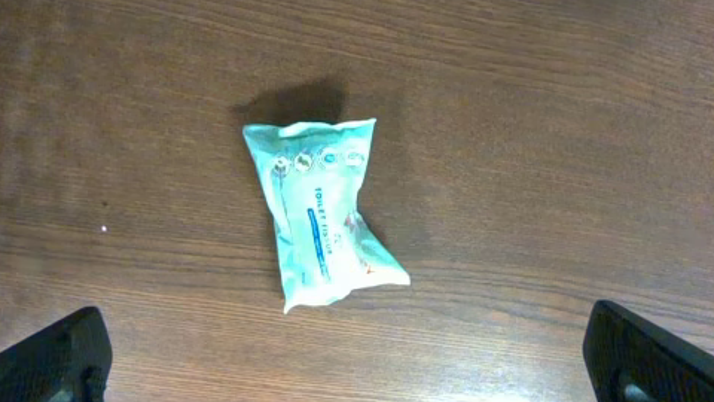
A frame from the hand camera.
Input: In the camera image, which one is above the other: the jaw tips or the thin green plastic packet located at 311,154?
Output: The thin green plastic packet located at 311,154 appears above the jaw tips in the camera image.
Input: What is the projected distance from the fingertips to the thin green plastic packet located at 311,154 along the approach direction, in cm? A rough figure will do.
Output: The thin green plastic packet located at 311,154 is 19 centimeters ahead.
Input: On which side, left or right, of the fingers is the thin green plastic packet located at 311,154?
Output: The answer is left.
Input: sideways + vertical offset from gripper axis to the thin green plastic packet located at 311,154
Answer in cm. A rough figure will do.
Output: To line the gripper up with the thin green plastic packet located at 311,154 in its own frame, it should move 2 centimeters left and 5 centimeters down.
